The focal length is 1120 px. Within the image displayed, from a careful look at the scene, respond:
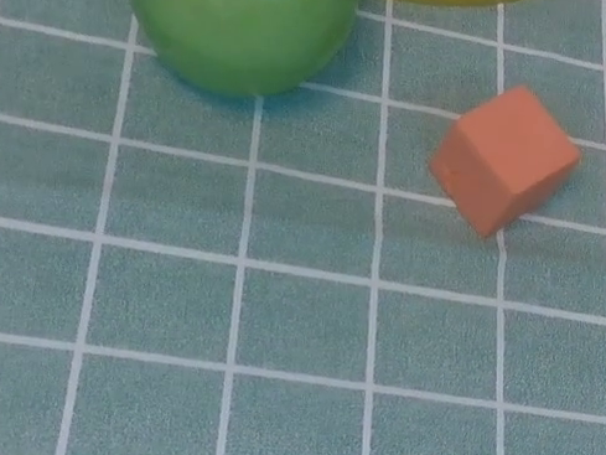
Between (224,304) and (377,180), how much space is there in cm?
8.0

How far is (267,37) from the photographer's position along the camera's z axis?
38.2cm

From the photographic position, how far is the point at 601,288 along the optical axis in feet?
1.372

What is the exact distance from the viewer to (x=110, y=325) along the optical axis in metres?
0.368

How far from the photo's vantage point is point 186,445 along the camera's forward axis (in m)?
0.356

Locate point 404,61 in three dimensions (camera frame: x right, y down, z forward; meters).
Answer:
(0.041, -0.066, 0.448)

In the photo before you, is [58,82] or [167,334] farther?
[58,82]

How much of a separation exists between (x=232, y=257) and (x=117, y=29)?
0.100 metres

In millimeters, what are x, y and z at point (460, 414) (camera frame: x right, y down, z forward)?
(54, 65, 380)

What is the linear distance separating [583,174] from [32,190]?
0.210 m

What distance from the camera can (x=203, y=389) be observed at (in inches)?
14.37

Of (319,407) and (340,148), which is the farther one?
(340,148)

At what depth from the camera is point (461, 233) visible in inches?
16.36

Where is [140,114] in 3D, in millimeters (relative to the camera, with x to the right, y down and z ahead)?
(-58, -40, 409)

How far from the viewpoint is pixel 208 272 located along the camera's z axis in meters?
0.385

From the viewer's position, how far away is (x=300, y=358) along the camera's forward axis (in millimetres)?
378

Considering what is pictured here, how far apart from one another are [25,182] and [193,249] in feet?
0.196

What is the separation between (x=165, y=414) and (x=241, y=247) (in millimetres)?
67

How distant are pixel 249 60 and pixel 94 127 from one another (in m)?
0.061

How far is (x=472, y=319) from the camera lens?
0.399m
